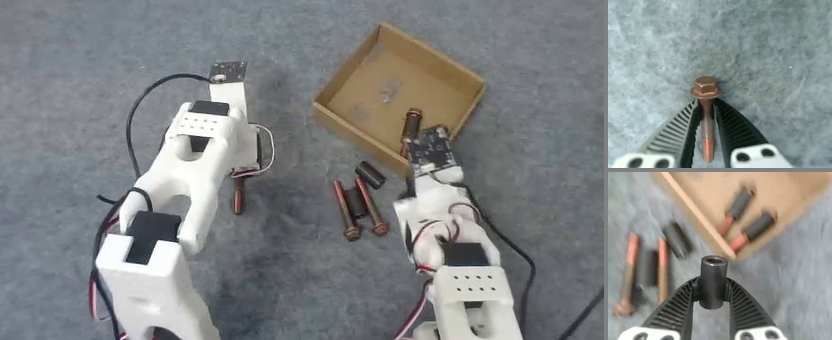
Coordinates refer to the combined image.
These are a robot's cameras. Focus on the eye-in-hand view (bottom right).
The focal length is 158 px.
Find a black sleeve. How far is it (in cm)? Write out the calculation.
Position in the image: (713, 281)
Endpoints: (712, 255), (713, 309)
Size in the image = sqrt((713 - 712)^2 + (309 - 255)^2) = 54 px
Real size ≈ 3.9 cm
Distance = focal length * real size / size in the image = 158 * 3.9 / 54 = 11.4 cm
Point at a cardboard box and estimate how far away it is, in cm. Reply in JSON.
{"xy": [695, 214], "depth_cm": 14.1}
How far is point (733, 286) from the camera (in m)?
0.118
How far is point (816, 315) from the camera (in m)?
0.176
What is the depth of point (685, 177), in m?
0.191
